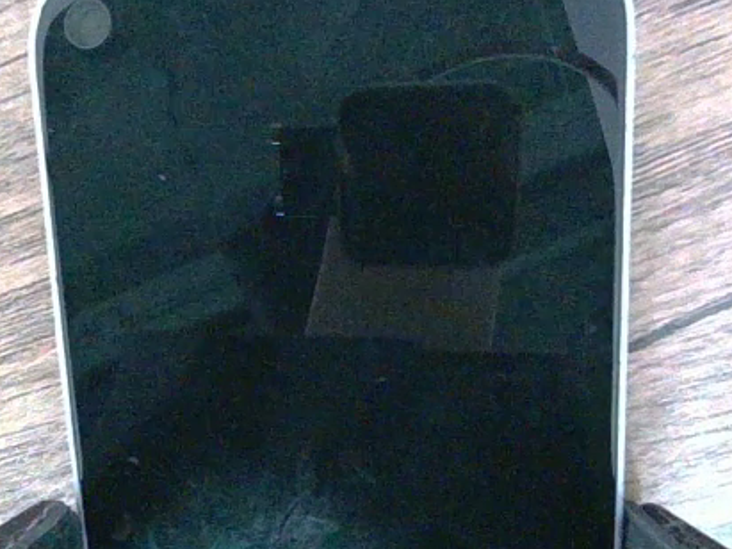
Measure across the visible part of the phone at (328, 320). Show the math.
True size: about 7.3 cm
Edges: (57, 322), (625, 319)
Apparent size = sqrt((625 - 57)^2 + (322 - 319)^2) = 568 px
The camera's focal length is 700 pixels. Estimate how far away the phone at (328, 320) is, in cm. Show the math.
Distance = focal length * true size / apparent size = 700 * 7.3 / 568 = 9.0 cm
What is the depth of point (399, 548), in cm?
9.3
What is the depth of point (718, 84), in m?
0.09
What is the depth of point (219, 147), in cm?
8.6
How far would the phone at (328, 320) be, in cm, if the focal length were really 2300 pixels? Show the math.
Distance = focal length * true size / apparent size = 2300 * 7.3 / 568 = 29.6 cm
